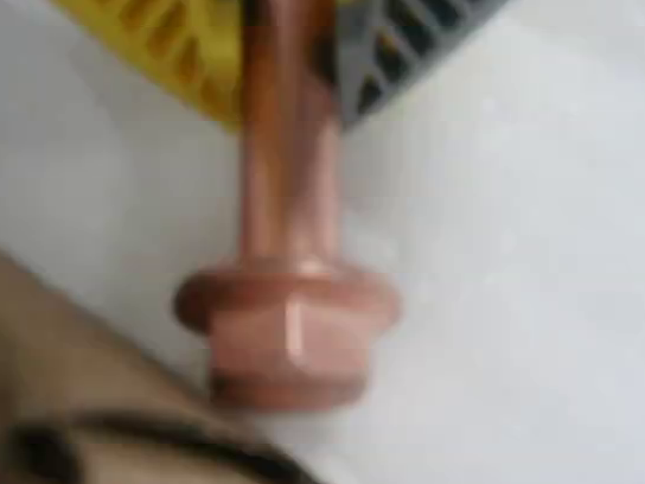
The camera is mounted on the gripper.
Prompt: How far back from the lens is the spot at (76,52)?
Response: 11.8 cm.

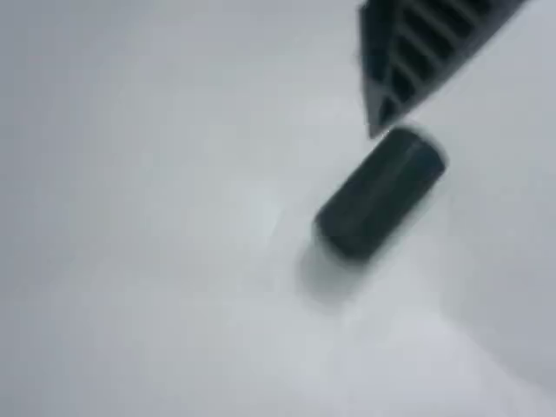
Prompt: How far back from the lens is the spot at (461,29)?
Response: 6.6 cm.

